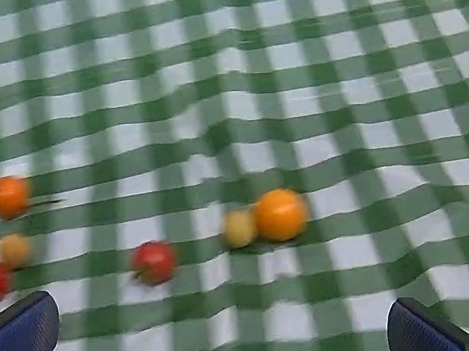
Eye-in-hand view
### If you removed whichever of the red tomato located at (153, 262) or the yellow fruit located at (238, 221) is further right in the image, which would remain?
The red tomato

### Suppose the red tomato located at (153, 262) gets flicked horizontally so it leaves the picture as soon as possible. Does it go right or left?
Left

